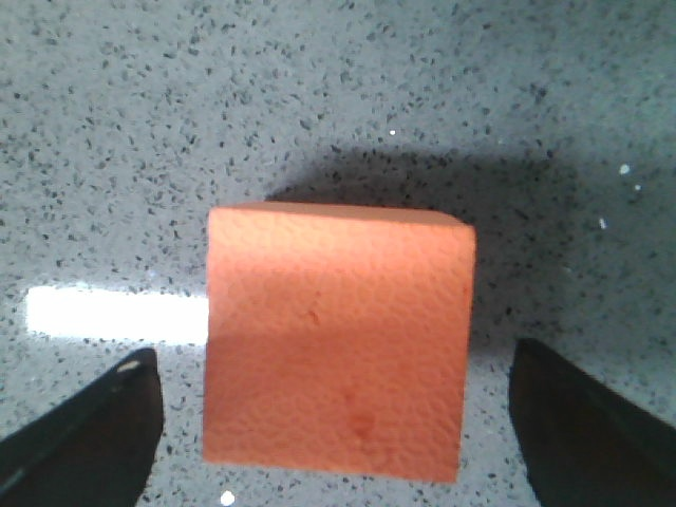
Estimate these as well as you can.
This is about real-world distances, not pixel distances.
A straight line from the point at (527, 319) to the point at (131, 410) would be 131 mm long.
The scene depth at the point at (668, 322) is 176 mm.
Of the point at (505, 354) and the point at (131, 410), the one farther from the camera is the point at (505, 354).
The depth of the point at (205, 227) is 180 mm.
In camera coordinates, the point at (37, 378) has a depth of 188 mm.
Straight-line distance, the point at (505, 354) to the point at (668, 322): 54 mm.
